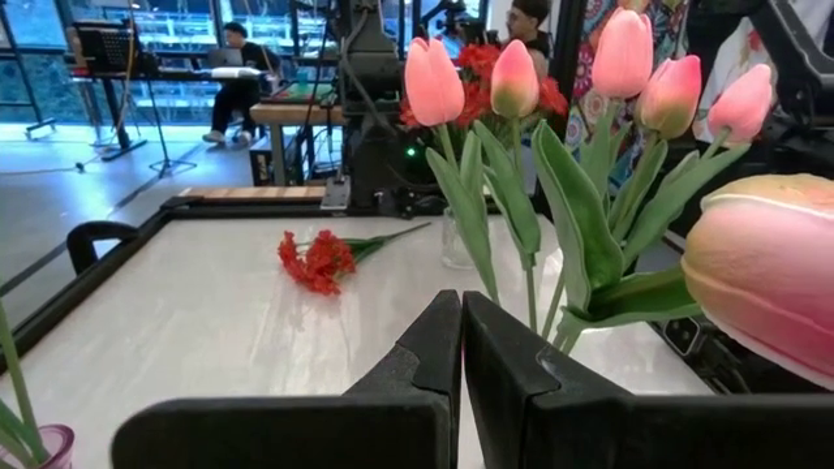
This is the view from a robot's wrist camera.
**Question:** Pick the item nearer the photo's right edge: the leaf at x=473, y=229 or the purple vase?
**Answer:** the leaf

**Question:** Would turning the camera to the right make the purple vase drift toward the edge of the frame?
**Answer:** yes

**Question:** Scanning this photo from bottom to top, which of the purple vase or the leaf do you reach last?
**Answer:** the leaf

